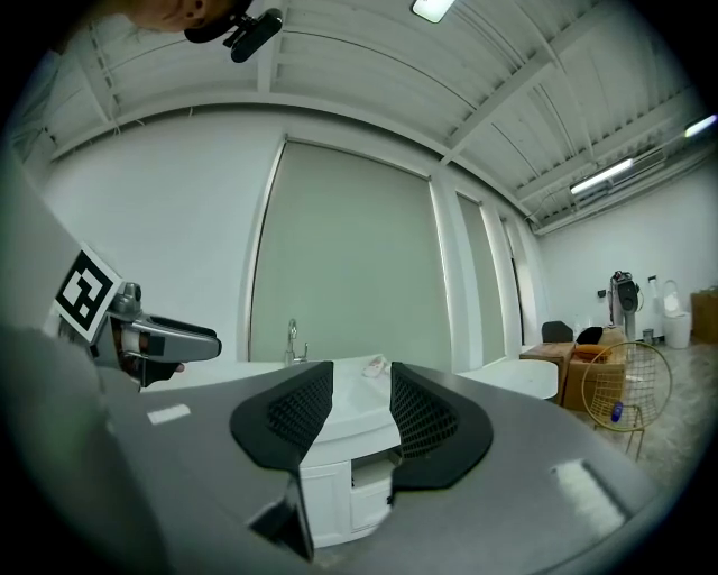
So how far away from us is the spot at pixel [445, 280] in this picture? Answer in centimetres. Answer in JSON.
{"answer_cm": 148.7}
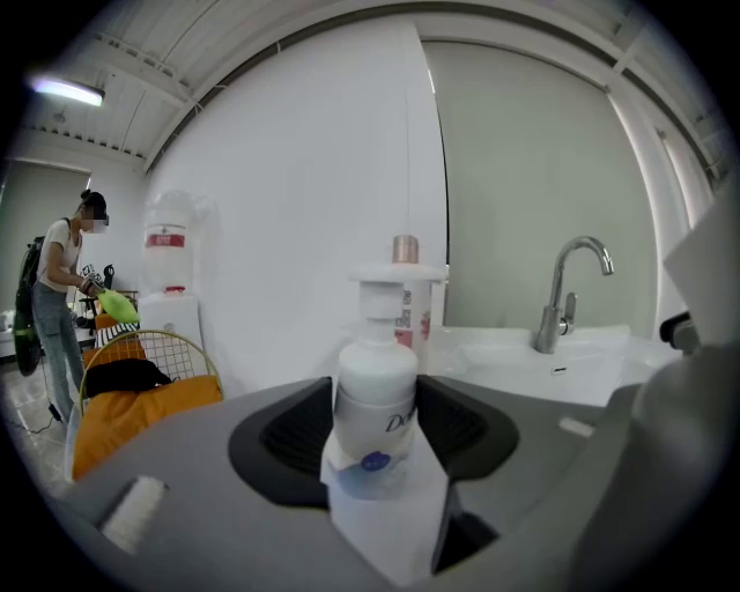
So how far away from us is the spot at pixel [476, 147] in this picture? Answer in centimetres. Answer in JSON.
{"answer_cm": 47.4}
